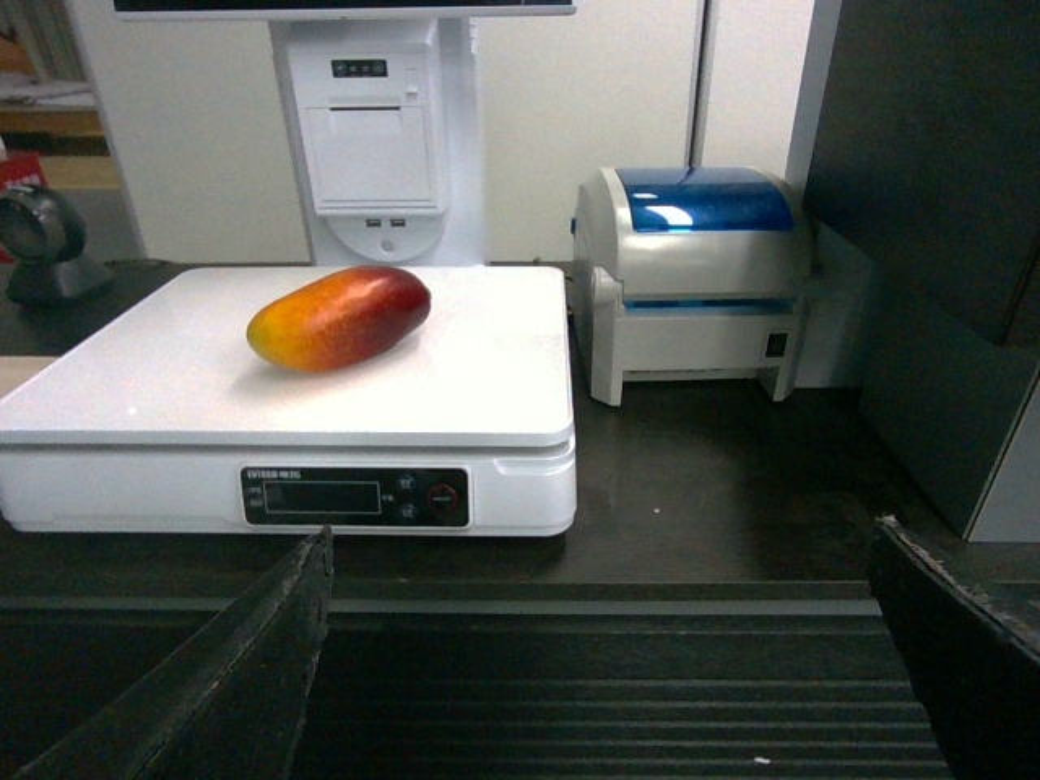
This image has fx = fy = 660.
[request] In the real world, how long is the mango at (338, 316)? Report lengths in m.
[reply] Roughly 0.110 m at its longest.
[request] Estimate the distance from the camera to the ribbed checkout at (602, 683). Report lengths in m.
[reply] Somewhere near 0.419 m.
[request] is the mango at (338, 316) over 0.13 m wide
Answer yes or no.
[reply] No
